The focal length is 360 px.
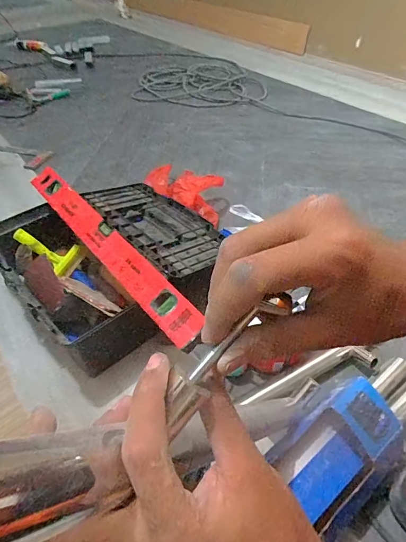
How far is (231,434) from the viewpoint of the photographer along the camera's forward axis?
19.3cm

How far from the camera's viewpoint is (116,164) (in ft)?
4.167

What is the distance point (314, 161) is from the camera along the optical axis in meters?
1.254

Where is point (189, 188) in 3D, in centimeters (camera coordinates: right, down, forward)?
(-3.4, -21.1, 92.3)

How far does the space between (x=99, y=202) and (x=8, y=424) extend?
0.504 meters

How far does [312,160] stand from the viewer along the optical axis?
4.121 ft

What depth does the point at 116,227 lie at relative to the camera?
2.630ft

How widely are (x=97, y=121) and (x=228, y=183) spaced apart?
810 millimetres

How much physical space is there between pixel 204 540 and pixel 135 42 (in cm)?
283.7

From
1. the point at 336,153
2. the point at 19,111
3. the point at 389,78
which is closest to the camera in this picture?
the point at 336,153

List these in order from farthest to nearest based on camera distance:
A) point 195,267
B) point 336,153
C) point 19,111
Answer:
point 19,111, point 336,153, point 195,267

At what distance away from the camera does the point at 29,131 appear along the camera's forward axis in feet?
5.016

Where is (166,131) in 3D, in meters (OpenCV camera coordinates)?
(-0.142, -0.536, 1.401)

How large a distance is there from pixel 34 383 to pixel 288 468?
1.550 ft

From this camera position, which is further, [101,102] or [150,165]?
[101,102]

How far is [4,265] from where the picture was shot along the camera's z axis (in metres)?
0.726

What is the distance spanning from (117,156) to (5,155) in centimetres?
42.9

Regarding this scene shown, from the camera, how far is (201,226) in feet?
2.794

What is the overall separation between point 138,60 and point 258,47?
75.7 centimetres

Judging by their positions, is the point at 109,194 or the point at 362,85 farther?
the point at 362,85

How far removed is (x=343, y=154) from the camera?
1.293m

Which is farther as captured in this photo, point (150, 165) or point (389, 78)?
point (389, 78)

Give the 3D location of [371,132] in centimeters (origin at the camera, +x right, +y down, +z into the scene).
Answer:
(64.7, -53.1, 139.6)
